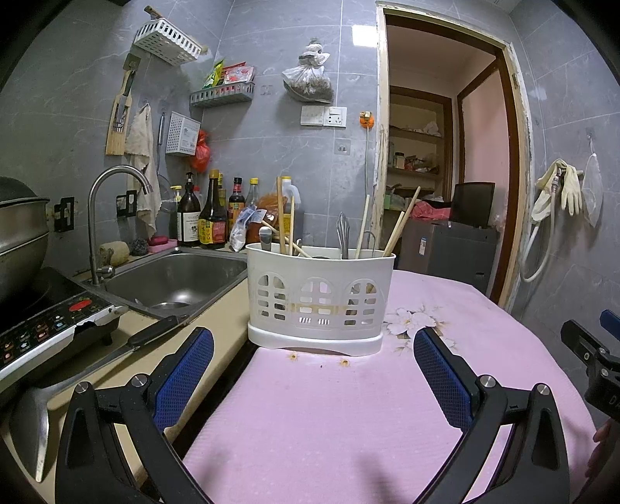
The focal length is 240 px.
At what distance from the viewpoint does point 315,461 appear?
0.140 meters

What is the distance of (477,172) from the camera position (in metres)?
1.380

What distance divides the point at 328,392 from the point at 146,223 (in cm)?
71.6

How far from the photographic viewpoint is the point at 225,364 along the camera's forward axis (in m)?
0.256

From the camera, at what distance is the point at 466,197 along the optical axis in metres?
1.368

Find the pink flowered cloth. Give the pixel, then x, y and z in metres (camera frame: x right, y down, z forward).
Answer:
(329,407), at (0.018, 0.143, 0.202)

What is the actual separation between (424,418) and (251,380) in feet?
0.616

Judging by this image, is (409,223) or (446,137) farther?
(446,137)

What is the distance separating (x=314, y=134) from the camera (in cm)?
79.6

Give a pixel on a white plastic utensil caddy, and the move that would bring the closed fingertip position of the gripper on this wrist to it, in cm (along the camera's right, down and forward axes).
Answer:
(320,301), offset (1.1, 1.1, 14.1)

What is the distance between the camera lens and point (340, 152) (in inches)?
31.61

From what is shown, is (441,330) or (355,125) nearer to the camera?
(441,330)

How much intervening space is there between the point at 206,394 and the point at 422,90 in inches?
99.35

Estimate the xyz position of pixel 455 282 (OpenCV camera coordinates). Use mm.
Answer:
(405, 60, 579)

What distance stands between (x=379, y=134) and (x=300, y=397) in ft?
2.844

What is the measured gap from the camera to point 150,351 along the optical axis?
23.1cm

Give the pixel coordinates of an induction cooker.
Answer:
(43, 322)

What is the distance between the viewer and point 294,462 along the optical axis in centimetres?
13.8

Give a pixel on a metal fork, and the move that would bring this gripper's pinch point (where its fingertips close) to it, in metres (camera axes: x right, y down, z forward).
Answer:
(343, 237), offset (0.044, -0.068, 0.193)

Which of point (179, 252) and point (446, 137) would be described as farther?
point (446, 137)

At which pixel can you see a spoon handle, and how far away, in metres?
(266, 239), 0.322 metres

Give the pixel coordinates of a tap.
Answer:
(92,218)

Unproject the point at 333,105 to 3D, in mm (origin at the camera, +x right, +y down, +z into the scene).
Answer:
(85, -587, 752)
